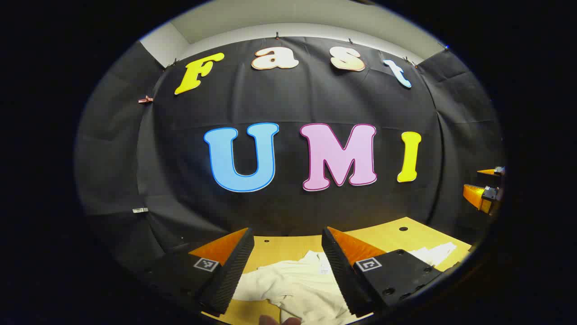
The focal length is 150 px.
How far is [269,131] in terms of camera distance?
1.852ft

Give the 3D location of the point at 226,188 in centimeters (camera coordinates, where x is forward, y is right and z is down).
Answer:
(59.5, -27.4, 12.0)

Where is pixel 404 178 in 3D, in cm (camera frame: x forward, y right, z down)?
(59.4, 63.1, 8.5)

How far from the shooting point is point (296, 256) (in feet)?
1.647

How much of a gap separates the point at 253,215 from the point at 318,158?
43.2 centimetres

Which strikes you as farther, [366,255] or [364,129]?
[364,129]

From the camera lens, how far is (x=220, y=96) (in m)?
0.547

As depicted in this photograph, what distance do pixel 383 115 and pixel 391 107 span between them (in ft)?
0.296

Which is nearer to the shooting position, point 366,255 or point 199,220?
point 366,255

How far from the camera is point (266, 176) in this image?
1.924ft

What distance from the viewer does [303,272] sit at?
37.8cm

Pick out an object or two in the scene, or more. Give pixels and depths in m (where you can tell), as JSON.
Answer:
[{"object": "white garment", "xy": [293, 284]}, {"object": "table", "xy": [391, 232], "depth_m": 0.530}]

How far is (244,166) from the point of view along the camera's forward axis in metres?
0.578

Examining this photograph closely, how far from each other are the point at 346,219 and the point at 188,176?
0.815 metres

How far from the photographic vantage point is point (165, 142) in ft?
1.795

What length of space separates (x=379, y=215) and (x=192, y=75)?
1.360 m

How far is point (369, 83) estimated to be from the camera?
548mm
